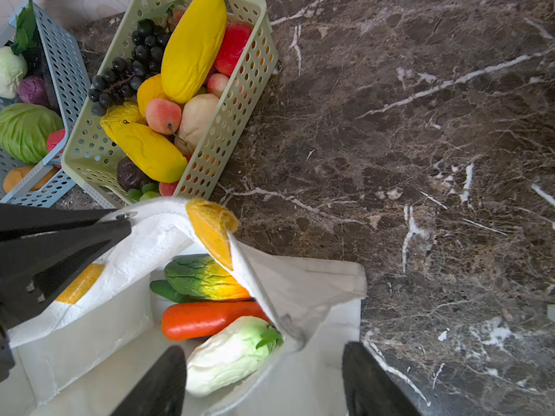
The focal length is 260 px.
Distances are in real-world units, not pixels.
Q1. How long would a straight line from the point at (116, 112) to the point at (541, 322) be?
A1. 54.4 centimeters

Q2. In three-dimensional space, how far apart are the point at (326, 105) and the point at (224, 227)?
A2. 24.5 centimeters

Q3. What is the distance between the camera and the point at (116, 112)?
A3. 36.5 centimeters

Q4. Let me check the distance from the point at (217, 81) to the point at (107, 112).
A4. 17.0 centimeters

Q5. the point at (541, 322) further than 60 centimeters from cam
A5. No

